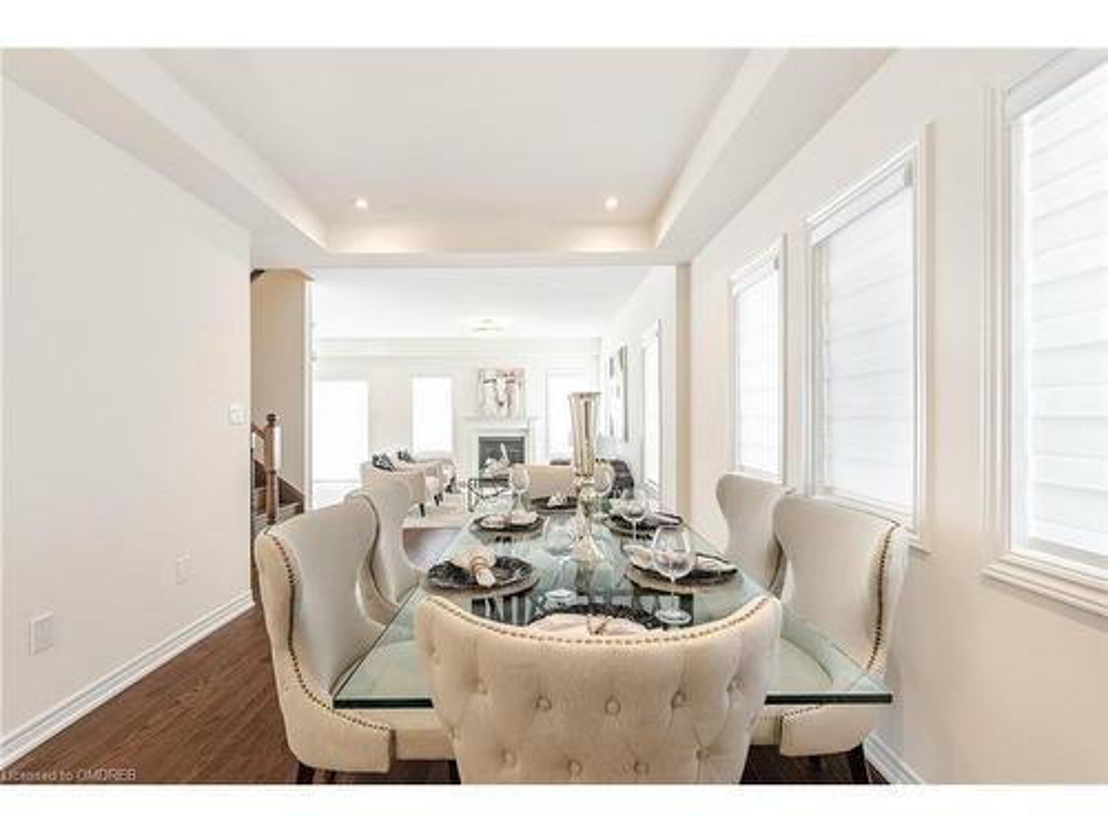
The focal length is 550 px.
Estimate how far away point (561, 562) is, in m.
1.964
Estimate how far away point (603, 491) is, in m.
2.383
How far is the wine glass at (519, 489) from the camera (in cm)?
272.8
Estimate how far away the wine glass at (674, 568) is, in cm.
141.1
